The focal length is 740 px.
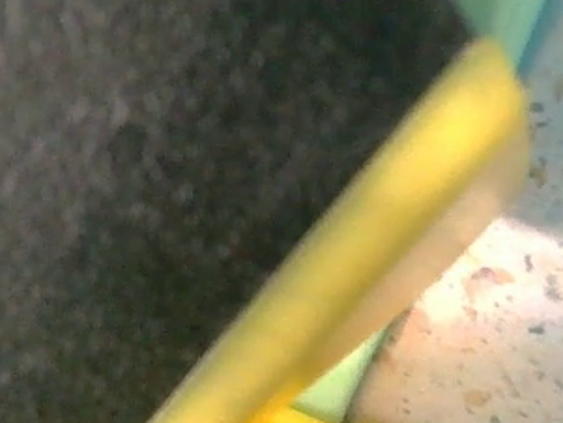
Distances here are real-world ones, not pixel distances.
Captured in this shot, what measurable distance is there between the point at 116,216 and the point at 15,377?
1.1cm

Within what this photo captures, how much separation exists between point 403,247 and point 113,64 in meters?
0.016

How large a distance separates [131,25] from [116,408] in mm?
21

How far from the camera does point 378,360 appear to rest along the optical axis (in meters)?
0.085

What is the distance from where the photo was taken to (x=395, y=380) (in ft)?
0.277

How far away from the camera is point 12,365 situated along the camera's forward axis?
0.112 ft

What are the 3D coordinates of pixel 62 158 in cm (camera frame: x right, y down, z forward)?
(-0.9, -0.2, 2.8)

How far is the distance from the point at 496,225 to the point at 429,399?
0.81 inches

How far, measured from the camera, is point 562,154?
7.2cm

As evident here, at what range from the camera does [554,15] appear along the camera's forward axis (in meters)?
0.071

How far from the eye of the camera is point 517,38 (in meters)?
0.072

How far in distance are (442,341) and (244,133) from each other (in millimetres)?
58

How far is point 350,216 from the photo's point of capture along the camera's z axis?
0.107 feet

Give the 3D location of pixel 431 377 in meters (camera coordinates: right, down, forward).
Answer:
(0.016, 0.018, 0.082)

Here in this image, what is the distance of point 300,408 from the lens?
0.293 ft

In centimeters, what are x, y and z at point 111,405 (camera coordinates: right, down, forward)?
(-0.9, 1.0, 3.7)

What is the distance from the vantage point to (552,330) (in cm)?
7.4
